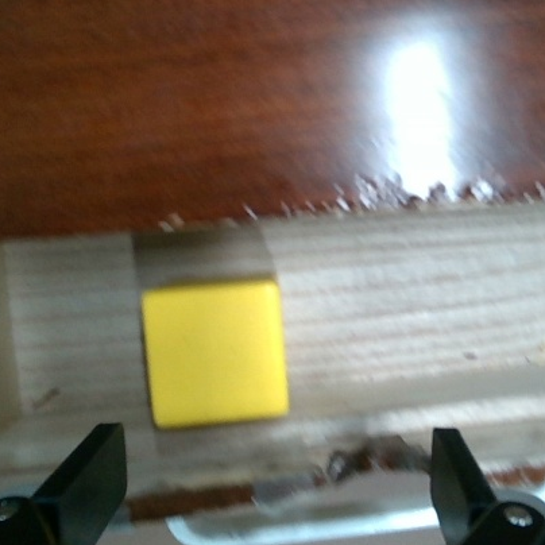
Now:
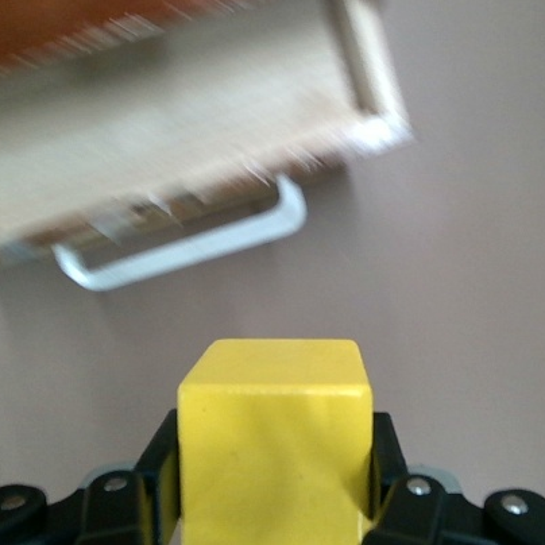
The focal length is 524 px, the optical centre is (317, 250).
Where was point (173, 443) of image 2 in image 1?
on the gripper
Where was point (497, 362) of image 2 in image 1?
out of view
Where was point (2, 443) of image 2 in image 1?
out of view
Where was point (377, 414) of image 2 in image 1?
on the gripper
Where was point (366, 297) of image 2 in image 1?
hidden
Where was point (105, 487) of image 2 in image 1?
on the gripper
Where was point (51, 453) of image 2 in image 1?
out of view
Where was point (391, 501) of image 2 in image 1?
on the gripper
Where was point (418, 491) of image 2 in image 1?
on the gripper
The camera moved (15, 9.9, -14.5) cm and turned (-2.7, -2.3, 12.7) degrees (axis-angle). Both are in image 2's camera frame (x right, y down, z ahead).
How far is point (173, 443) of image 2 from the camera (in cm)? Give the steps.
Same point in image 1: it moves with the camera, so can't triangulate
Depth ≈ 14.0 cm
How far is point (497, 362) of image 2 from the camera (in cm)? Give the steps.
Same point in image 1: out of view, so can't triangulate
Depth ≈ 53.9 cm
